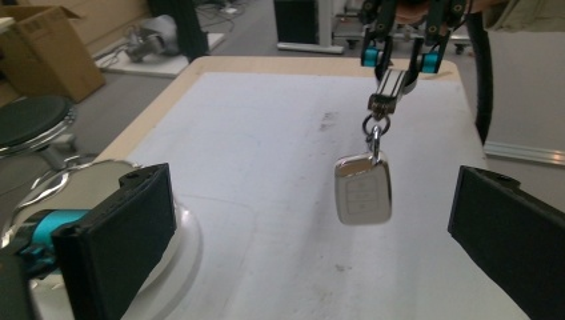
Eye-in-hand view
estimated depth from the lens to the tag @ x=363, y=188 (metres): 0.20
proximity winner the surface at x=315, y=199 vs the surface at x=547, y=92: surface at x=315, y=199
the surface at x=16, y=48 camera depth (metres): 1.68
